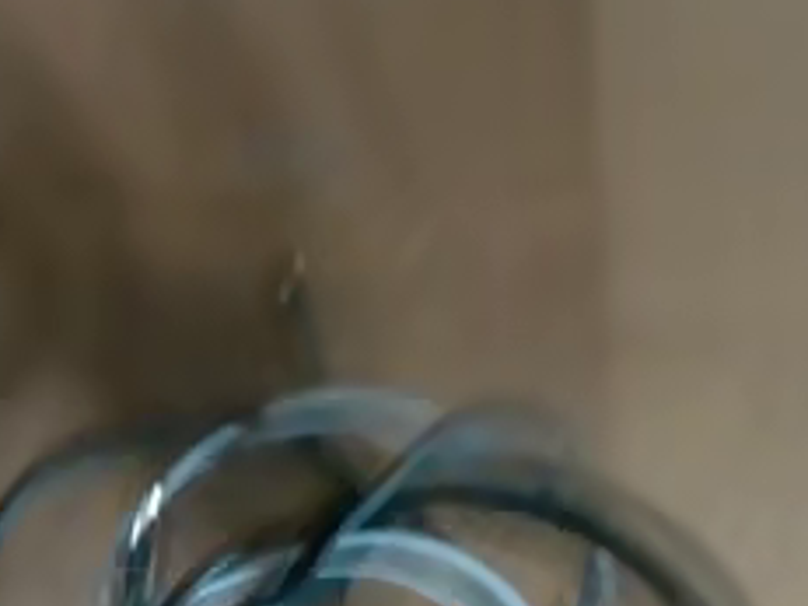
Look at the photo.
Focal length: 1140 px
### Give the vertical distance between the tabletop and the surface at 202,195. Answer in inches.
It's 0.0 inches up.

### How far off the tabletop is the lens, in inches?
It's 9.9 inches up.

